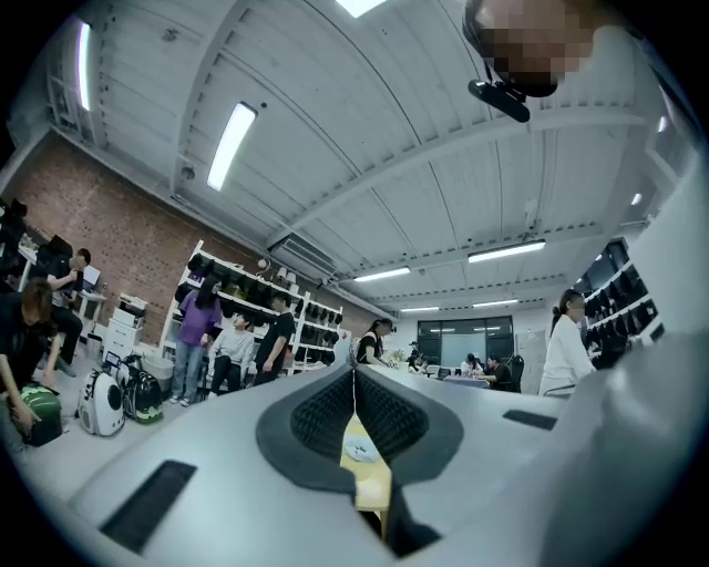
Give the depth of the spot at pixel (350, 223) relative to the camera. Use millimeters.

About 2608 mm

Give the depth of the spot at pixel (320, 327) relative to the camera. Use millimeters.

About 3329 mm

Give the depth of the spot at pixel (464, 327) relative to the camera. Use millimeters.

About 4919 mm

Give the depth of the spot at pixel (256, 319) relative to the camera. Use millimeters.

About 2350 mm

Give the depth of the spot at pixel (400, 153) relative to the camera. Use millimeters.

About 1447 mm

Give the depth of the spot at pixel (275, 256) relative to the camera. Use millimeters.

About 3267 mm

